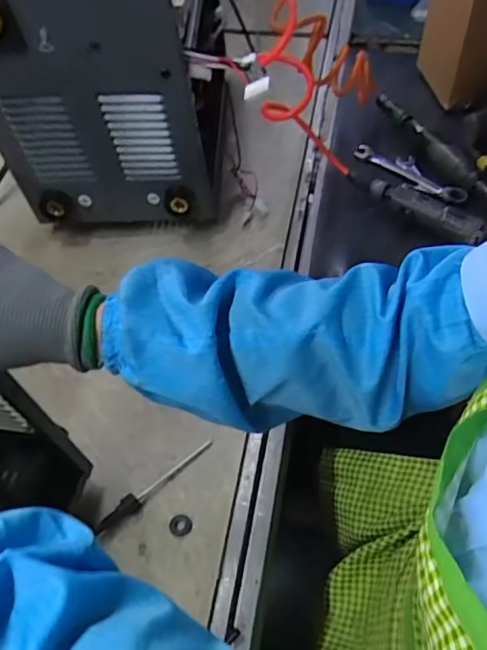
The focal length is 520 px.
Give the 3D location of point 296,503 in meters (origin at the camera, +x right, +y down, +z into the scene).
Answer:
(0.137, 0.461, 1.272)

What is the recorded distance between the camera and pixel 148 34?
582mm

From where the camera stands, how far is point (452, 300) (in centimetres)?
31.8

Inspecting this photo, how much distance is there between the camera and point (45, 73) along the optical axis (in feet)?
2.04

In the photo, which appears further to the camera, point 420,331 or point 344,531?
point 344,531

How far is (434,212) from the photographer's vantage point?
69.1cm

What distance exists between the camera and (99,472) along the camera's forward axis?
0.56 m

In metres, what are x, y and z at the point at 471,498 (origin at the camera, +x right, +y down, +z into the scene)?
(0.122, 0.092, 0.253)

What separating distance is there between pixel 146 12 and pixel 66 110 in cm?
14.6

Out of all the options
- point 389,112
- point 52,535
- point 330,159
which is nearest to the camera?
point 52,535

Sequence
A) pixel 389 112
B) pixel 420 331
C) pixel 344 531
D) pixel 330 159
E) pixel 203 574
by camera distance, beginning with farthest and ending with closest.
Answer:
pixel 389 112 → pixel 330 159 → pixel 344 531 → pixel 203 574 → pixel 420 331

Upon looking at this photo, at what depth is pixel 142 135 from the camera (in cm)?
67.1

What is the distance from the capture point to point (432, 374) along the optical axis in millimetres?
337

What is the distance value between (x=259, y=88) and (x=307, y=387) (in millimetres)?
326

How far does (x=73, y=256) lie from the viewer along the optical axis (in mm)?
779

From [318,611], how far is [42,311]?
1.05 meters

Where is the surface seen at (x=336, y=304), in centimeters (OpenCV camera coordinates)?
(6.3, -1.3, 34.6)

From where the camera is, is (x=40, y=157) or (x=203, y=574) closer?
(x=203, y=574)

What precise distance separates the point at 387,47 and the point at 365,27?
0.06m

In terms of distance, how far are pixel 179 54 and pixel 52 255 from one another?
1.066 feet

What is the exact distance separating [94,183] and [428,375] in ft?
1.77

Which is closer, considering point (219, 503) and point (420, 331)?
point (420, 331)

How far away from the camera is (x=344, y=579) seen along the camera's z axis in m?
0.62
